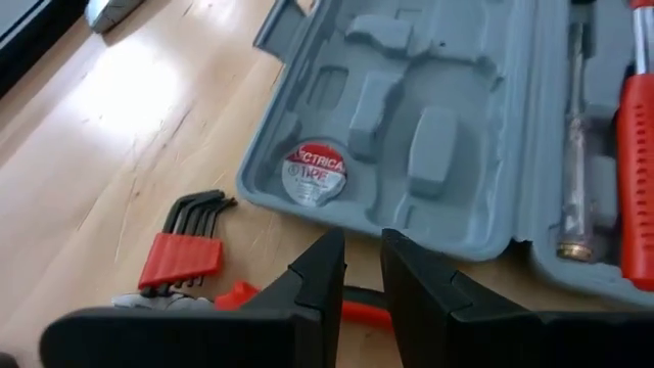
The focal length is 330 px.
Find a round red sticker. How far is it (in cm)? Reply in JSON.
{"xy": [314, 175], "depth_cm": 16.7}
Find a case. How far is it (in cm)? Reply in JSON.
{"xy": [423, 83], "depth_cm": 19.1}
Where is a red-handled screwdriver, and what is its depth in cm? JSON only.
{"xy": [637, 103], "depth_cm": 15.3}
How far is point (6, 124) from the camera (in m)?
0.240
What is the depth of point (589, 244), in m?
0.132
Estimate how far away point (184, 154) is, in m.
0.204
